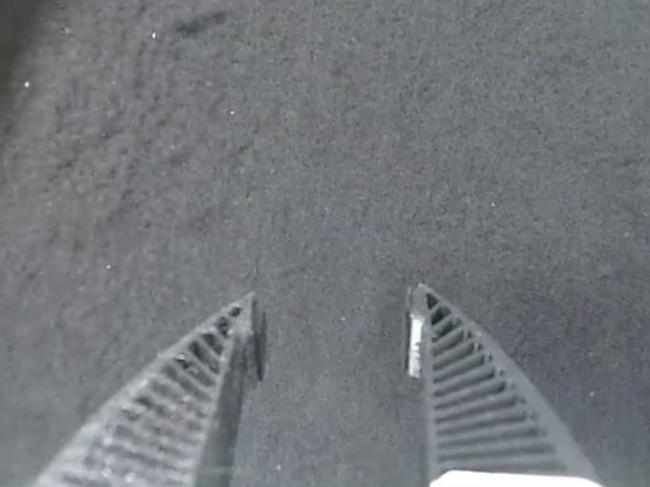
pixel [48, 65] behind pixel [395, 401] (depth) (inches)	1.3
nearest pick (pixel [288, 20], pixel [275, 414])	pixel [275, 414]
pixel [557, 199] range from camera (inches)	7.4
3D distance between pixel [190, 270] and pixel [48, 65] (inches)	3.7
